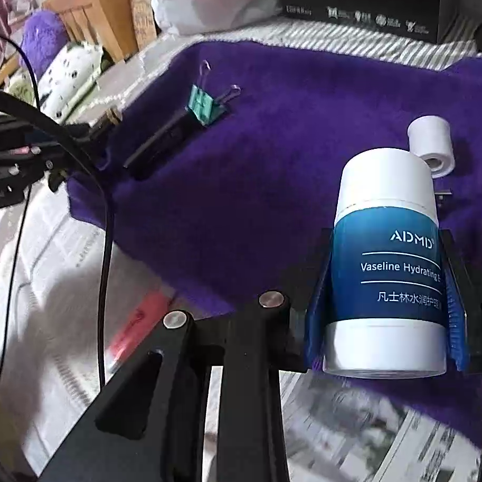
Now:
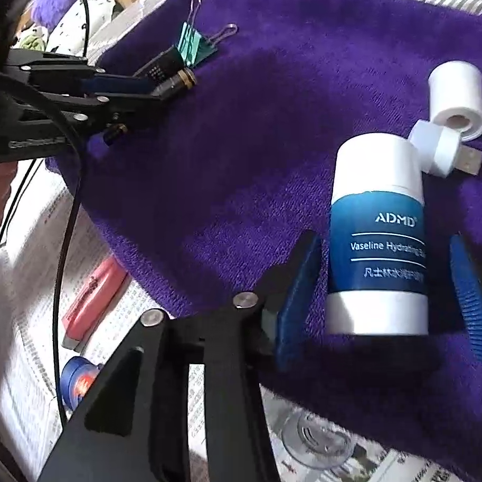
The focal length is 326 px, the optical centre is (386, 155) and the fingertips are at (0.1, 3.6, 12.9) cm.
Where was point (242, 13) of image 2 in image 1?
[246, 77]
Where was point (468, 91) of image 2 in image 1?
[438, 139]
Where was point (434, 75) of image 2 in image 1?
[411, 128]
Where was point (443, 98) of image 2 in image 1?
[419, 146]
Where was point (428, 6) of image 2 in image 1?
[404, 67]
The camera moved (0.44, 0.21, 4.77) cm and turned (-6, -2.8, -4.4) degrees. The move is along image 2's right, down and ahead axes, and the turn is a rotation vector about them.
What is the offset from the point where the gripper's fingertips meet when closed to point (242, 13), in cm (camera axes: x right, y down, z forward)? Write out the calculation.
Match in image 1: (246, 77)
Lens distortion: too large to triangulate
Depth by eye ≈ 23.7 cm
Right of the camera ≈ -12.2 cm
Down from the camera ≈ -12.0 cm
From the fingertips = (right, down, depth) − fingertips = (-12.2, -12.0, 23.7) − (0.1, 3.6, 12.9) = (-12.3, -15.6, 10.8) cm
If I closed now, would that point be between the fingertips? no
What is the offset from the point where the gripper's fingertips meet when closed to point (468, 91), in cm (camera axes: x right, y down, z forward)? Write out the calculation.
Match in image 1: (438, 139)
Lens distortion: too large to triangulate
Depth by eye ≈ 15.1 cm
Right of the camera ≈ 3.9 cm
Down from the camera ≈ -3.1 cm
From the fingertips = (right, down, depth) − fingertips = (3.9, -3.1, 15.1) − (0.1, 3.6, 12.9) = (3.8, -6.7, 2.2) cm
If I closed now, would that point be between the fingertips? no
